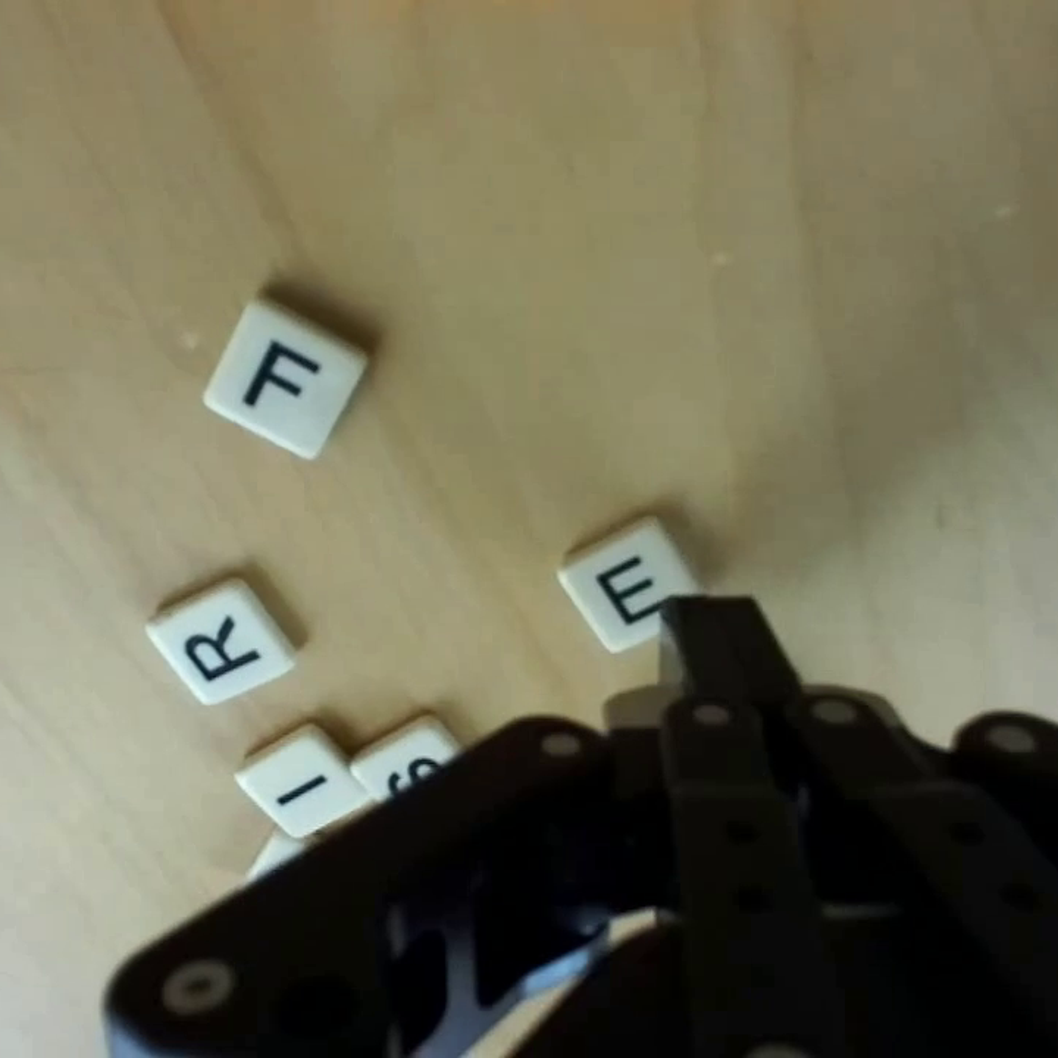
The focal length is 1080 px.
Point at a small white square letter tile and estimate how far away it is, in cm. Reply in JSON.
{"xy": [225, 648], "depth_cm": 18.2}
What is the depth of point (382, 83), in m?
0.145
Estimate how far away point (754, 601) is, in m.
0.164
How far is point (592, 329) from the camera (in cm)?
16.0
